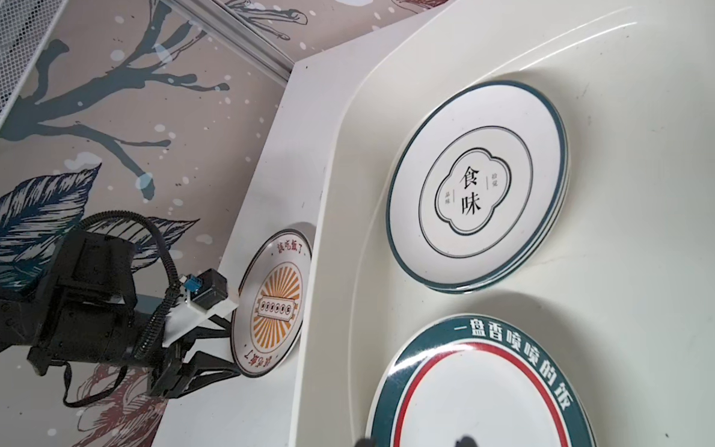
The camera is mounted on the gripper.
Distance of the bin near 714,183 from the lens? About 22.2 centimetres.
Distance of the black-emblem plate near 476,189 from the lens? About 33.9 centimetres.
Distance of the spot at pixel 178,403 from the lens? About 66.8 centimetres.
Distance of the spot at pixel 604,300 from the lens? About 24.9 centimetres.
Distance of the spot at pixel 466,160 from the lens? About 35.9 centimetres.
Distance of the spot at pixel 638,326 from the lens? About 22.9 centimetres.
